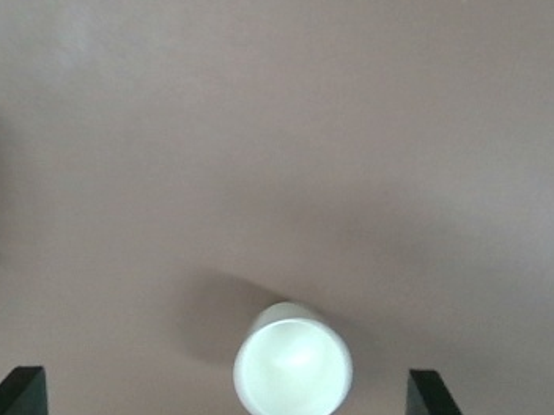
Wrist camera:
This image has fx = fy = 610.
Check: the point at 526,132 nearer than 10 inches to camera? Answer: No.
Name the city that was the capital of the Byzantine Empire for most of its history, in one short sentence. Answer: Constantinople was the capital of the Byzantine Empire for most of its history.
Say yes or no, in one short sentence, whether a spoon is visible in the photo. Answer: No, there is no spoon visible in the photo.
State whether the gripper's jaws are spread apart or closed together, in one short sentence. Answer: The gripper's jaws are spread apart.
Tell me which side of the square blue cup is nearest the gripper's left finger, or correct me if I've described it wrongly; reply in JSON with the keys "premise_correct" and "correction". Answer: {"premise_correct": false, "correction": "The cup is round and white, not square and blue."}
